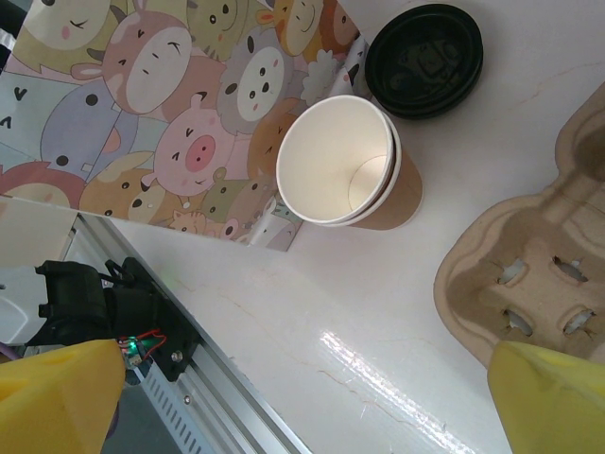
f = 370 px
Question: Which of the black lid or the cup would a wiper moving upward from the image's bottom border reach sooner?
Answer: the cup

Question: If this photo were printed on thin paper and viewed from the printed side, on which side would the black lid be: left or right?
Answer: right

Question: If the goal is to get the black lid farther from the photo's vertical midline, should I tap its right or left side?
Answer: left

